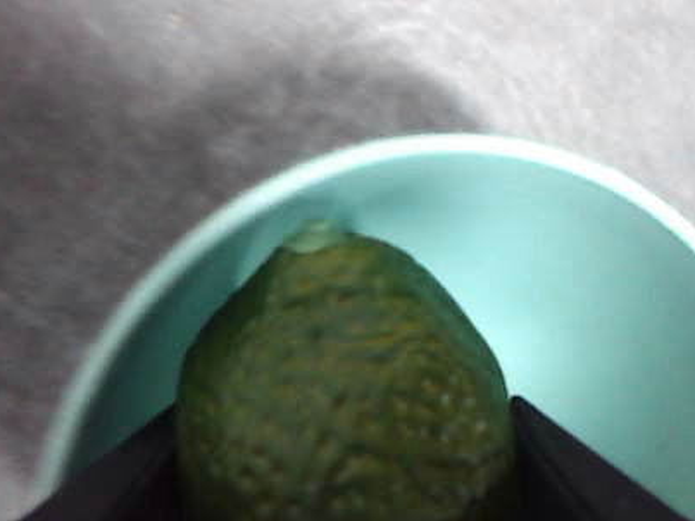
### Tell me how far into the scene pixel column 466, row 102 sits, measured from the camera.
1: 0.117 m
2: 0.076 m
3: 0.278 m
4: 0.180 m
4

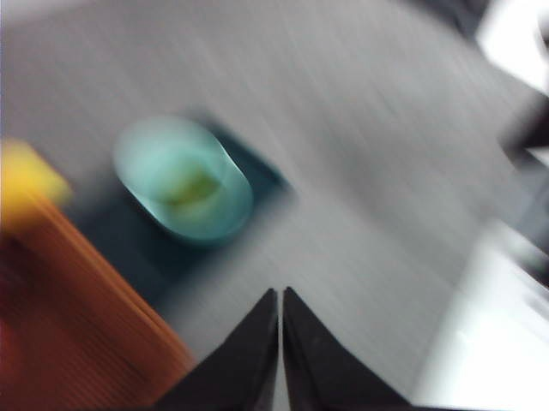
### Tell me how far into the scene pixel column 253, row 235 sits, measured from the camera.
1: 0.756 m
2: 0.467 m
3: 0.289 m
2

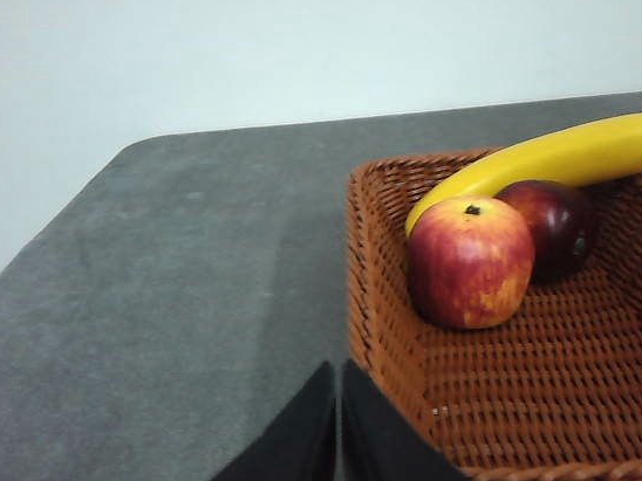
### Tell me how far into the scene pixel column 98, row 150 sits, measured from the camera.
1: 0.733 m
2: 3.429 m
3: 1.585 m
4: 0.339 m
1

